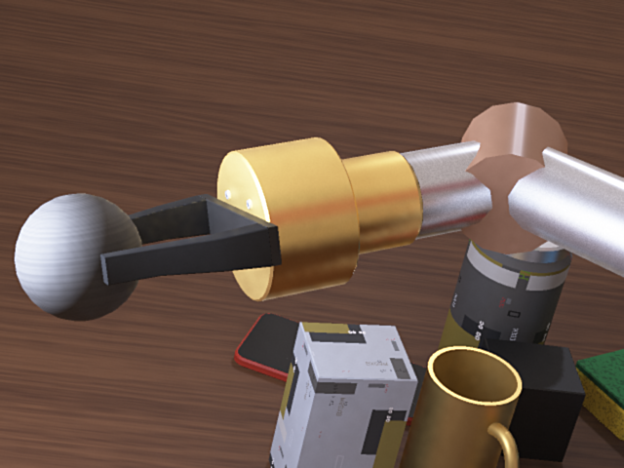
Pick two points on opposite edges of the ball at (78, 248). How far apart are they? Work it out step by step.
Real size: about 6.5 cm
Edges: (72, 319), (83, 194)
Size in the image = sqrt((83 - 72)^2 + (319 - 194)^2) = 125 px
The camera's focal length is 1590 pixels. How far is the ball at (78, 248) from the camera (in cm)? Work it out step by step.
Distance from the camera = focal length * real size / size in the image = 1590 * 6.5 / 125 = 82.7 cm
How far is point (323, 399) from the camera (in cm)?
107.7
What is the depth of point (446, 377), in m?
1.167
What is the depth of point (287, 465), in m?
1.131
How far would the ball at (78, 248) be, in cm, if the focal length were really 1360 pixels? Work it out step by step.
Distance from the camera = focal length * real size / size in the image = 1360 * 6.5 / 125 = 70.7 cm
